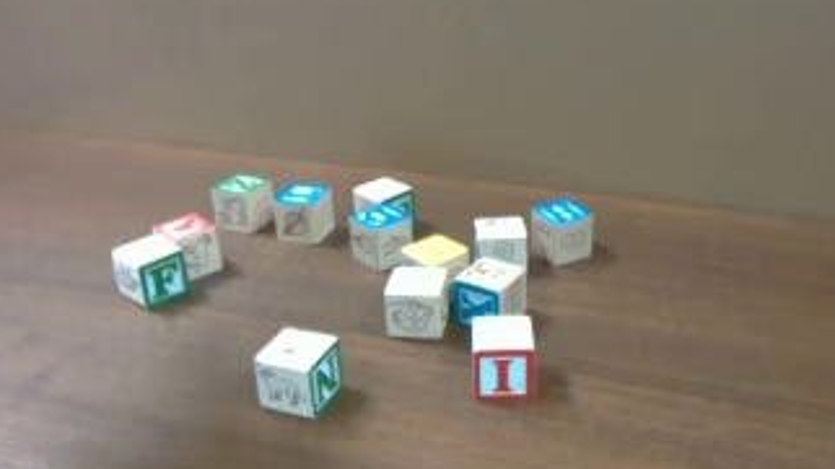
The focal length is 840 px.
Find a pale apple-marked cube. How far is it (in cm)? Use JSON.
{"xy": [149, 260], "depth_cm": 48.8}
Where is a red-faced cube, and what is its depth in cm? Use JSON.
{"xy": [501, 348], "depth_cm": 40.2}
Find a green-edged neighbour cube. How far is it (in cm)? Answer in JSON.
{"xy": [385, 190], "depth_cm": 57.0}
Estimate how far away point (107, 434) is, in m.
0.390
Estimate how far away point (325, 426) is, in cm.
39.5
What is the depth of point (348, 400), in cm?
41.2
